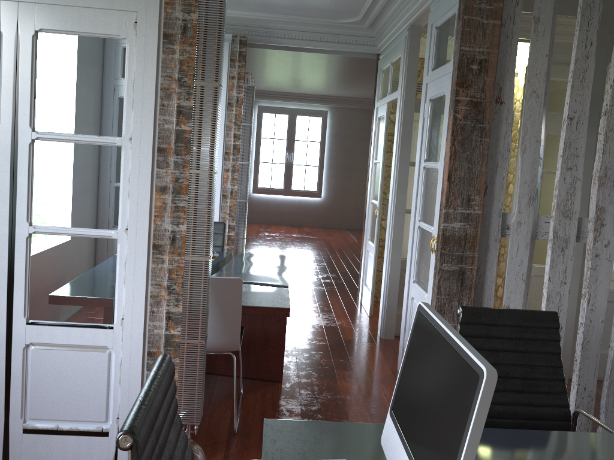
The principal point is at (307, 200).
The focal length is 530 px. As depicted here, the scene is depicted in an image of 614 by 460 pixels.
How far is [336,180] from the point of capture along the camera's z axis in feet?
40.1

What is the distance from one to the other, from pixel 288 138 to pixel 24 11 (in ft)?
31.6

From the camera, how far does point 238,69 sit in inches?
215

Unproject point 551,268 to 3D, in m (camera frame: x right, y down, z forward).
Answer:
(1.16, 0.32, 2.52)

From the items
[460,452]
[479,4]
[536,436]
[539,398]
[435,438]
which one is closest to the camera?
[460,452]

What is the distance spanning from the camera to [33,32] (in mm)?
2363

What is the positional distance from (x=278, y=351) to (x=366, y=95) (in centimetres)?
847

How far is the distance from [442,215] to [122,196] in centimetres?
148

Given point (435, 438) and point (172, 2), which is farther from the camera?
point (172, 2)

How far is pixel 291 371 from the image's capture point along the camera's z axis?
3928mm

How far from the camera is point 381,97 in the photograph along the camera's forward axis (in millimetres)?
5657

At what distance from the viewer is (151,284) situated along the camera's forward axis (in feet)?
8.09

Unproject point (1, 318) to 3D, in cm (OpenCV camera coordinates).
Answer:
(-142, 55, 246)

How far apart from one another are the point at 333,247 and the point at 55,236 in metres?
7.41

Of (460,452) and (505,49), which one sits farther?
(505,49)

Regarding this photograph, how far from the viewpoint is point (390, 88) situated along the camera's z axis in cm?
522

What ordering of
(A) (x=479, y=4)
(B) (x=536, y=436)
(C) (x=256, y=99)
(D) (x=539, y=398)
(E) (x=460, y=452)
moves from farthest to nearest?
(C) (x=256, y=99) → (A) (x=479, y=4) → (D) (x=539, y=398) → (B) (x=536, y=436) → (E) (x=460, y=452)

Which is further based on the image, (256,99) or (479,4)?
(256,99)

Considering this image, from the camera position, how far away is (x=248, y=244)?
9318 millimetres

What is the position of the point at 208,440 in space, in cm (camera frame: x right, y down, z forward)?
(-54, 132, 292)

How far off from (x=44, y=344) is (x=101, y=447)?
0.57m

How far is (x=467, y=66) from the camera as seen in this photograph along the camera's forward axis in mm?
2368

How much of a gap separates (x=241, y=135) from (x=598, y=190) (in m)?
3.68
